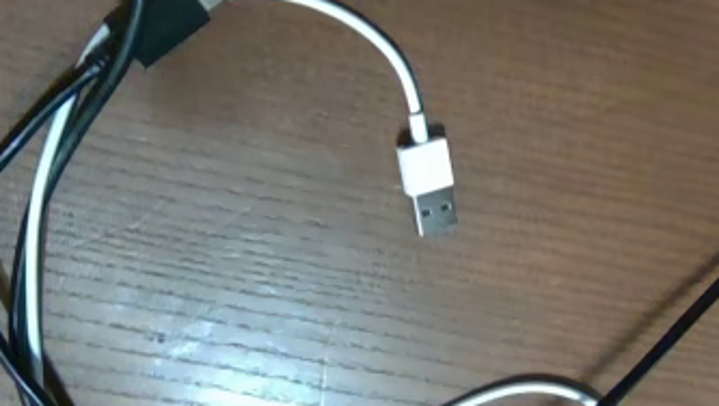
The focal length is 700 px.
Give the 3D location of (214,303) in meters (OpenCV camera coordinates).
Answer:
(-0.042, 0.029, 0.202)

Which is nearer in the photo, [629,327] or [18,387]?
[18,387]

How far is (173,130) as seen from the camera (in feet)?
0.617

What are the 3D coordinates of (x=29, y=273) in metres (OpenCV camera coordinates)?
(-0.091, 0.019, 0.191)

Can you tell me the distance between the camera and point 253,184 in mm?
195

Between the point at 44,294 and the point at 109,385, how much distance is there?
0.033 m

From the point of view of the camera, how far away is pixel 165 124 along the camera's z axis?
0.187 meters

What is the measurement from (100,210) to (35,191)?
0.055 feet

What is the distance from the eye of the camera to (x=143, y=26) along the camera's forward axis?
179mm

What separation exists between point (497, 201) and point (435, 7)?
2.27 inches

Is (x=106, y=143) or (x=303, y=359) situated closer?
(x=106, y=143)

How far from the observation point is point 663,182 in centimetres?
21.2

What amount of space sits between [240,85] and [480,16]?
0.218 ft

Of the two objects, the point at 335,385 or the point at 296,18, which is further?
the point at 335,385

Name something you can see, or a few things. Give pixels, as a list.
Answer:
- short white cord (350, 20)

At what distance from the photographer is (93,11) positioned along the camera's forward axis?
0.585 feet

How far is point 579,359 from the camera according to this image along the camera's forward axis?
8.82 inches

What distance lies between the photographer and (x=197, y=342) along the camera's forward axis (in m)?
0.204
